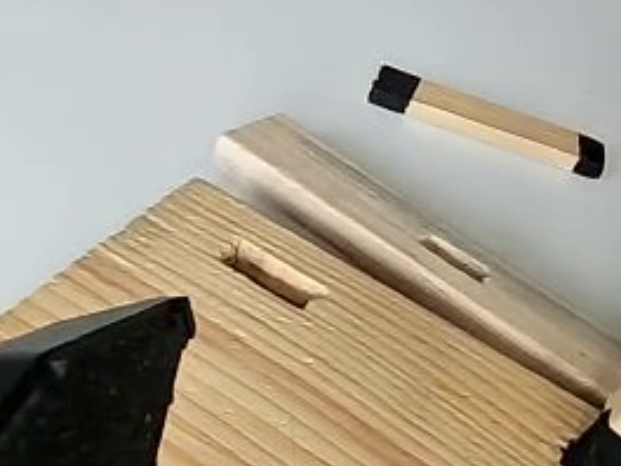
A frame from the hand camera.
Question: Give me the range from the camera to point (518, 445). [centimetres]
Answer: 22.8 cm

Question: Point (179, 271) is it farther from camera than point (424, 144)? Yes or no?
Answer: no

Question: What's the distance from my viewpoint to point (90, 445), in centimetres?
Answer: 7.4 cm

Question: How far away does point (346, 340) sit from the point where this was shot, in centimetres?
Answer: 24.4 cm

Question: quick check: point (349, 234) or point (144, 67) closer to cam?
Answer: point (349, 234)

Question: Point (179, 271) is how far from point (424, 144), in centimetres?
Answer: 16.9 cm

